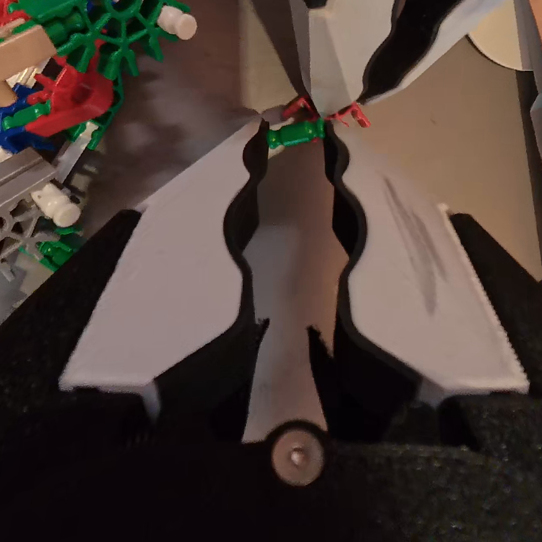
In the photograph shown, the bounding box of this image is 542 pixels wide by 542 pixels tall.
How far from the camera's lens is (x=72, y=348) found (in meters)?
0.074

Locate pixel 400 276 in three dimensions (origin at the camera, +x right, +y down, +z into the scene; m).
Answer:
(0.024, 0.000, 0.081)

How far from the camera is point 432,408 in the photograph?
64 mm

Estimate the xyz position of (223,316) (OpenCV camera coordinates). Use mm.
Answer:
(-7, 6, 77)

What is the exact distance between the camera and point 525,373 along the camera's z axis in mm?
67

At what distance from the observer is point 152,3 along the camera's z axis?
9.8cm

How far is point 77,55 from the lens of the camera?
0.311ft

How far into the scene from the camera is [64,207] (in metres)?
0.110

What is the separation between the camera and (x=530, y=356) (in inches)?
2.72

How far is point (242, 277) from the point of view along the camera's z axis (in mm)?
82

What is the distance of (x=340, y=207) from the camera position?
108mm

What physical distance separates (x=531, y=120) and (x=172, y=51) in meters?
0.139

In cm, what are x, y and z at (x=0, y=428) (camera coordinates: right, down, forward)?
(-3.5, 1.9, 6.6)
